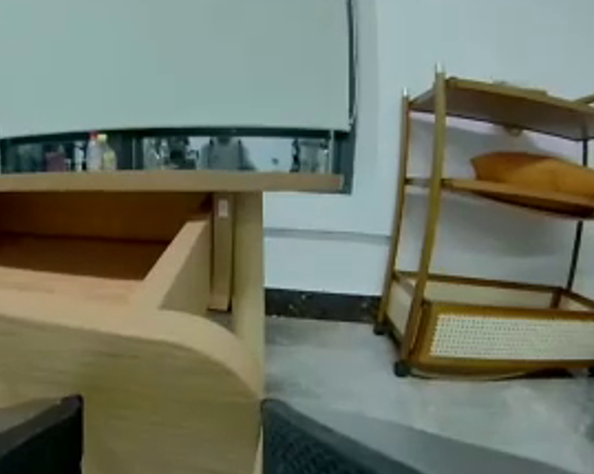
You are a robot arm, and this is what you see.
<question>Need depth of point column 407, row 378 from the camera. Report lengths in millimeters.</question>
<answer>About 840 mm from the camera.</answer>
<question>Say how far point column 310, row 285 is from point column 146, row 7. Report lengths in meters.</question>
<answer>Around 1.168 m.</answer>
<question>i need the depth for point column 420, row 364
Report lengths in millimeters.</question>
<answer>I'd say 833 mm.</answer>
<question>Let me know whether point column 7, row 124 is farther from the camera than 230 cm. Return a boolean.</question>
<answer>False</answer>
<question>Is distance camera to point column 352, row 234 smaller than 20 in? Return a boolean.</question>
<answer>False</answer>
